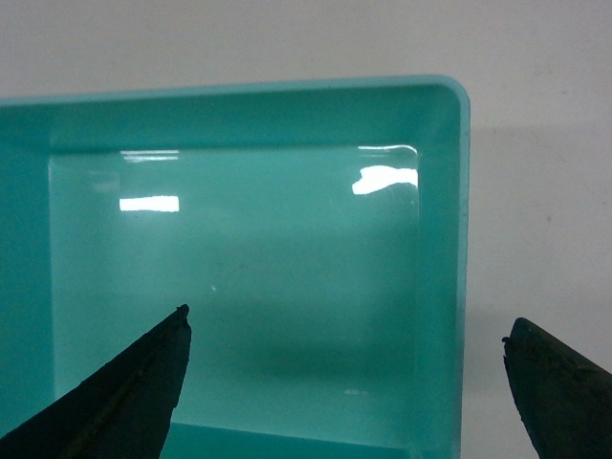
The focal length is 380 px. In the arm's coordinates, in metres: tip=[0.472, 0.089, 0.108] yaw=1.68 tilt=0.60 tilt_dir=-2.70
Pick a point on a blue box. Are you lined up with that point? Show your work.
Blue box: at (249, 248)
Spot straight below the gripper: (380, 278)
Offset right in the picture ≈ -0.096 m
Offset up in the picture ≈ 0.020 m
Picture right, in the arm's axes = (cos(yaw), sin(yaw)) = (cos(1.68), sin(1.68)) = (-0.109, 0.994)
Picture up, in the arm's axes = (-sin(yaw), cos(yaw)) = (-0.994, -0.109)
Move = offset right · picture right + offset up · picture up = -0.096 · (-0.109, 0.994) + 0.020 · (-0.994, -0.109) = (-0.009, -0.098) m
Target = tip + move = (0.472, 0.089) + (-0.009, -0.098) = (0.463, -0.009) m
Length of the move = √((-0.009)² + (-0.098)²) = 0.098 m
Lined up (within 0.02 m)? 0.098 ≥ 0.02, so no
